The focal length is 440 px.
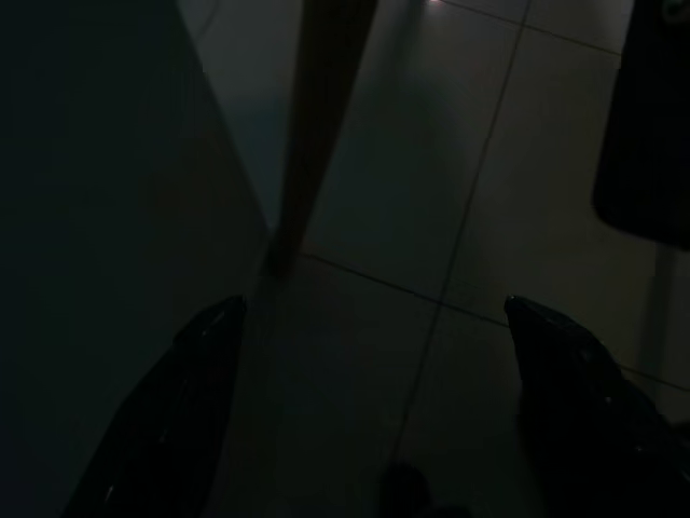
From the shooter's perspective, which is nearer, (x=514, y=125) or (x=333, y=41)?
(x=333, y=41)

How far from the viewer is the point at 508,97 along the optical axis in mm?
837

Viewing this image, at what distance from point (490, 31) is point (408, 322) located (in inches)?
23.65

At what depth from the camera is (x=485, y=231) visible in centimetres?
77.1

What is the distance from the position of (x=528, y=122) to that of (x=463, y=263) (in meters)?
0.312

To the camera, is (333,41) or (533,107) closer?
(333,41)

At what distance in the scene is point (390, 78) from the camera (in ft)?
2.739

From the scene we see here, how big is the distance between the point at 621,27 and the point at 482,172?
43.6cm

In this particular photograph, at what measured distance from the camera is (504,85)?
84.1cm

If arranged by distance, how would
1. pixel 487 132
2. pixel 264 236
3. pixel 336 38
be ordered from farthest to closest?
pixel 487 132, pixel 264 236, pixel 336 38

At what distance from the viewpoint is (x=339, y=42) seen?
296mm

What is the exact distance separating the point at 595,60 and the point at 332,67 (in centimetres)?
77.8

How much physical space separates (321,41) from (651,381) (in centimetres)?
74.7

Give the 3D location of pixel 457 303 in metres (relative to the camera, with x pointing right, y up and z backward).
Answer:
(0.180, -0.074, -0.729)

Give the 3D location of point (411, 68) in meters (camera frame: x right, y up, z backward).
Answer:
(0.119, 0.365, -0.842)

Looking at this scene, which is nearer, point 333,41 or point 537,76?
point 333,41

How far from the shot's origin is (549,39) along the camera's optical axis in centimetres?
86.7

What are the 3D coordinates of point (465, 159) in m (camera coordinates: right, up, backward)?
(0.213, 0.182, -0.805)

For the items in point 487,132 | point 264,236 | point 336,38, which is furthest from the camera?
point 487,132

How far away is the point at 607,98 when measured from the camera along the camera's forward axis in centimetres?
84.2

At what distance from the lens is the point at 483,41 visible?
2.825 ft

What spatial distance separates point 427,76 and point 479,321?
471 mm

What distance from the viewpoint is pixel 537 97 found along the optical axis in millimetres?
838
